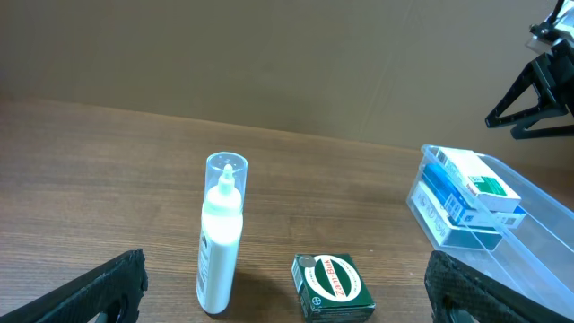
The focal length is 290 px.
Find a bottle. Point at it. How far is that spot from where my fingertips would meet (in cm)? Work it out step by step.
Where the fingertips would meet: pixel (285, 265), depth ≈ 9.5 cm
Bottle: pixel (221, 234), depth ≈ 20.6 cm
Ahead = object depth - fingertip depth = 20.6 - 9.5 = 11.1 cm
Right of the fingertips ≈ -4.6 cm
Down from the fingertips ≈ 1.7 cm
Total distance = √(ahead² + right² + down²) = √(11.1² + (-4.6)² + 1.7²) = 12.1 cm
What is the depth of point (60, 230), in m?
0.298
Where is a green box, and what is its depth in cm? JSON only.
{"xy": [332, 286], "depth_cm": 27.3}
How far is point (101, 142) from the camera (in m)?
0.454
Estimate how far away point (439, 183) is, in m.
0.412
